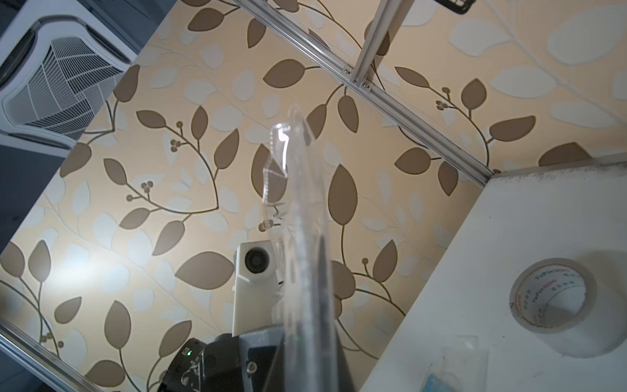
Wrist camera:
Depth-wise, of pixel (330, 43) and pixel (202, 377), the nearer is pixel (202, 377).
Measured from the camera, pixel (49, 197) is 65 cm away.
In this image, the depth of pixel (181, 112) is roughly 68 cm.
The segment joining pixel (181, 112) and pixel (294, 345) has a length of 74 cm.
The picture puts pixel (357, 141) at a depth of 70 cm.
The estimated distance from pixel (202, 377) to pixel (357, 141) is 62 cm.
